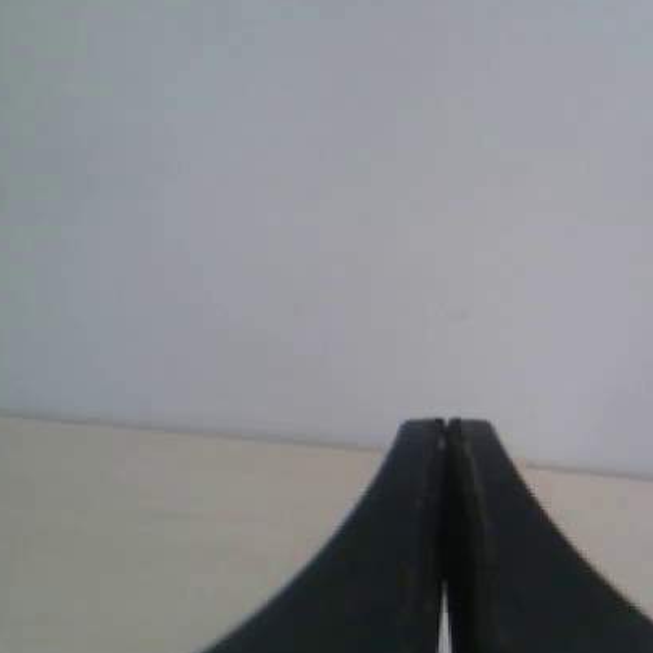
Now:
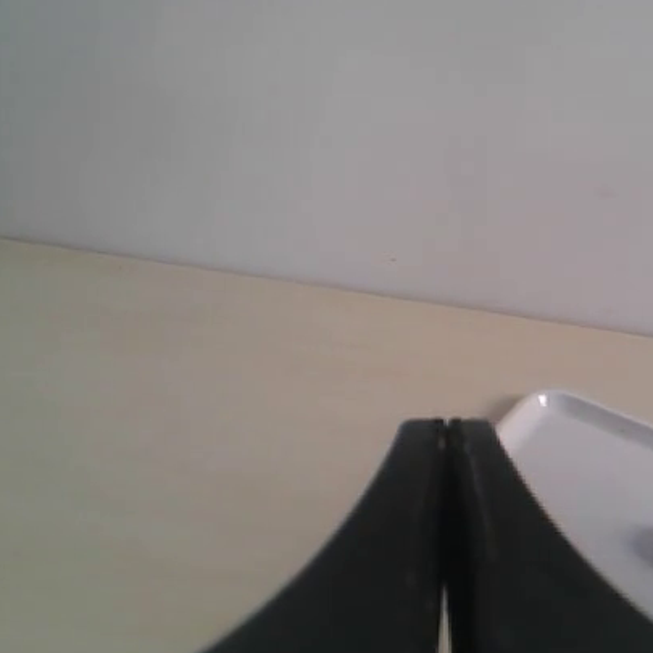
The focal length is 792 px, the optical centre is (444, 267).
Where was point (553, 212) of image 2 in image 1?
[397, 336]
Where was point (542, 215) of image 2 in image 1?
[385, 340]
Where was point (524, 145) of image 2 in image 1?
[362, 268]
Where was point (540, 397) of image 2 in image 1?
hidden
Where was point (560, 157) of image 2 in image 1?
[402, 279]
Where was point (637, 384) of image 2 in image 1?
hidden
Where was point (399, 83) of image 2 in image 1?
[217, 203]
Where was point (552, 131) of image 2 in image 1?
[392, 253]
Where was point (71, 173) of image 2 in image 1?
out of view
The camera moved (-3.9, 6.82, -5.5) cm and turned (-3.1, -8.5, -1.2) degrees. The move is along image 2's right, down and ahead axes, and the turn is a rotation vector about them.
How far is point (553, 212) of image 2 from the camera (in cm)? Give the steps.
In image 1: (397, 336)
Lens distortion: small
Corrected for the turn = (397, 336) rotated by (3.1, 8.5, 1.2) degrees = (514, 293)
Shift in y = 293 - 212 = 81 px
Pixels from centre = 293 - 267 = 26 px
Depth = (focal length * move down - pixels from centre * move ahead) / shift = (792 * 6.82 - 26 * (-5.5)) / 81 = (5401.44 - (-143)) / 81 = 5544.44 / 81 = 68.4 cm
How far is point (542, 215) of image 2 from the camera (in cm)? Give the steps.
In image 1: (385, 340)
Lens distortion: small
Corrected for the turn = (385, 340) rotated by (3.1, 8.5, 1.2) degrees = (502, 297)
Shift in y = 297 - 215 = 82 px
Pixels from centre = 297 - 267 = 30 px
Depth = (focal length * move down - pixels from centre * move ahead) / shift = (792 * 6.82 - 30 * (-5.5)) / 82 = (5401.44 - (-165)) / 82 = 5566.44 / 82 = 67.9 cm
